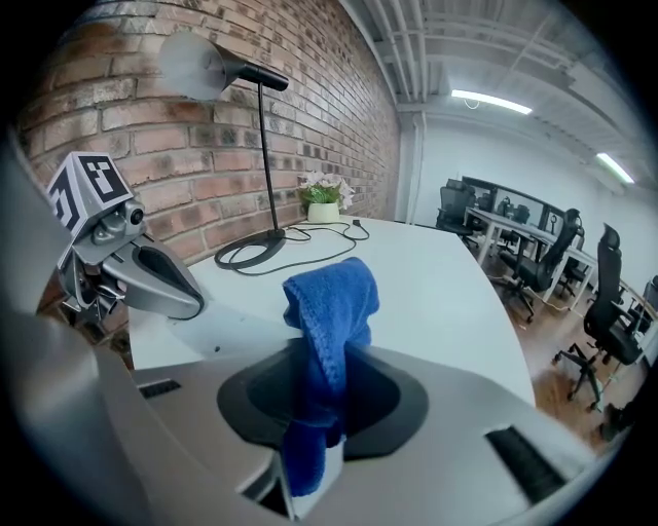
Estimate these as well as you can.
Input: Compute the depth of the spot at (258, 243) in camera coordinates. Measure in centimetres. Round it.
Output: 38 centimetres.
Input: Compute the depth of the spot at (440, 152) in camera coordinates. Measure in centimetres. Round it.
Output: 235 centimetres.
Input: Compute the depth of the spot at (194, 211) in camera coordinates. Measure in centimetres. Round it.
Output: 28 centimetres.
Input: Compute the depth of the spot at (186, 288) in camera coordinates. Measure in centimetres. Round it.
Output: 13 centimetres.
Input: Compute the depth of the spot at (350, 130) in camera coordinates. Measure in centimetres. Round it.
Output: 79 centimetres.
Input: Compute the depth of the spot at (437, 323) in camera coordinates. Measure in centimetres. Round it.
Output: 16 centimetres.
